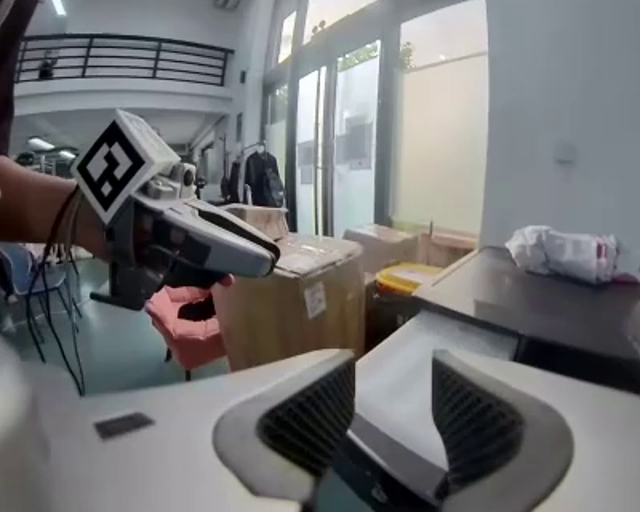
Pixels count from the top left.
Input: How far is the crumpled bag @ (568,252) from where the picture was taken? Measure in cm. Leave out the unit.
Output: 35.4
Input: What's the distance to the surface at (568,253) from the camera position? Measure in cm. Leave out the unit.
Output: 35.4
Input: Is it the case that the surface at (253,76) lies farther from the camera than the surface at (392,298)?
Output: Yep
